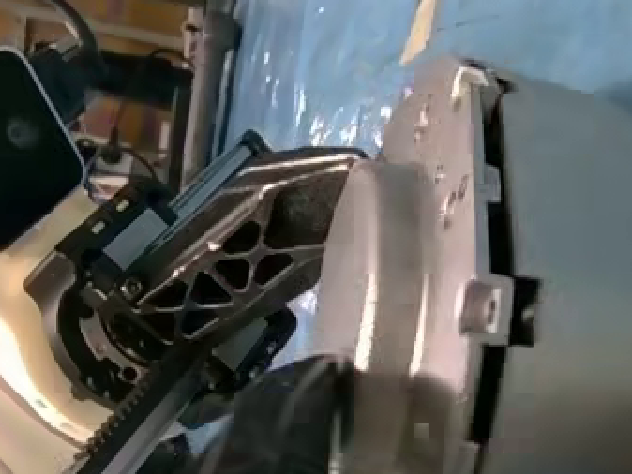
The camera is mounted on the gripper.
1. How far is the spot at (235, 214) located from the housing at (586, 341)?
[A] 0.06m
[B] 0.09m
[B]
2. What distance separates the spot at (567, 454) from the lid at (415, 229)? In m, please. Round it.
0.04m
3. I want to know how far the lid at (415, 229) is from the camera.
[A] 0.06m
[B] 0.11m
[B]
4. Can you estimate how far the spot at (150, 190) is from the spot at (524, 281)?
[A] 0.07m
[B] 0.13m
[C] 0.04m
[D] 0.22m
[B]
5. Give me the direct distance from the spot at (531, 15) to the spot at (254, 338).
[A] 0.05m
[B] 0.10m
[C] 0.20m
[B]
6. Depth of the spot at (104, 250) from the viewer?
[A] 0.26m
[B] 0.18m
[B]
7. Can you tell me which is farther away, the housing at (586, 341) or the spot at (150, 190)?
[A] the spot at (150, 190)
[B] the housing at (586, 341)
[A]
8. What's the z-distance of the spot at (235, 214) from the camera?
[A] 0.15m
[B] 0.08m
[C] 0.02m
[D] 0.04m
[A]
